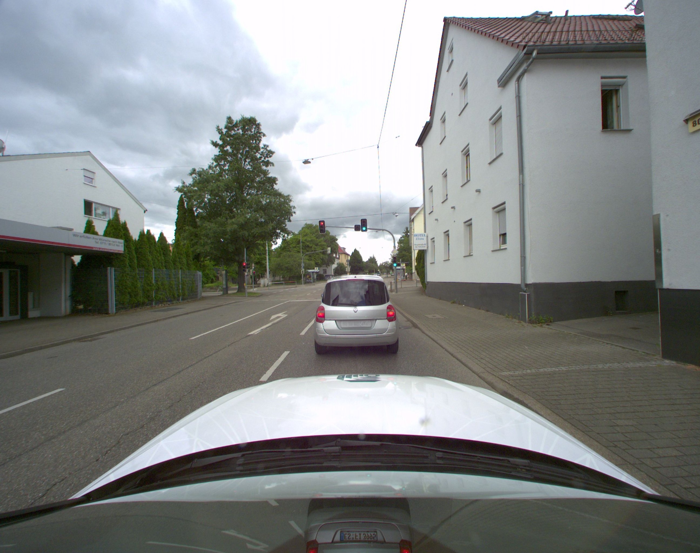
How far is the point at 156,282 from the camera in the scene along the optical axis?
14.9 m

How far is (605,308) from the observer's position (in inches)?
273

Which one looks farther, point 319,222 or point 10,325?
point 319,222

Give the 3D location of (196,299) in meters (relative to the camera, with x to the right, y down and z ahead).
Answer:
(-11.77, 1.76, 19.43)

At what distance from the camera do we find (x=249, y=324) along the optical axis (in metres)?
8.86

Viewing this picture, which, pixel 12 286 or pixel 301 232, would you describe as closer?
pixel 12 286

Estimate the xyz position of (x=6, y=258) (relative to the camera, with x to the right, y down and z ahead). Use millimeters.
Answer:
(-16007, -757, 12046)

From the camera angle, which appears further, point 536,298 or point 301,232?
point 301,232

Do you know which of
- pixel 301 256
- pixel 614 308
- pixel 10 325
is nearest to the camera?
pixel 614 308

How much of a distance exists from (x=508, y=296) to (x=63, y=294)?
18320mm

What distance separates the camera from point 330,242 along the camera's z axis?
228ft

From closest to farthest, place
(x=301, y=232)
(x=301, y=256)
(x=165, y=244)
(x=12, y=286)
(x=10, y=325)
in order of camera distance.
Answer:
(x=10, y=325), (x=12, y=286), (x=165, y=244), (x=301, y=256), (x=301, y=232)

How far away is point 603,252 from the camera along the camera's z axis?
7.02m

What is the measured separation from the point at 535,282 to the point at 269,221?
23467mm

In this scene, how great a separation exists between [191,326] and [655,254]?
11750mm

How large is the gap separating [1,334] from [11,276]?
520 cm

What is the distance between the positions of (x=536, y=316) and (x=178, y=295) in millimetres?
18868

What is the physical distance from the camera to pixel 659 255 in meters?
3.97

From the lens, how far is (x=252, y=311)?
1269 centimetres

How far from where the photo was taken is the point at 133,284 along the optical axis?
517 inches

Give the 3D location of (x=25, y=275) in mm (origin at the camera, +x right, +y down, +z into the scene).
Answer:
(-14269, 26, 11342)

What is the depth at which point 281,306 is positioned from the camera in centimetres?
1396

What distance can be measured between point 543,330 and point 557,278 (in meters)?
1.76
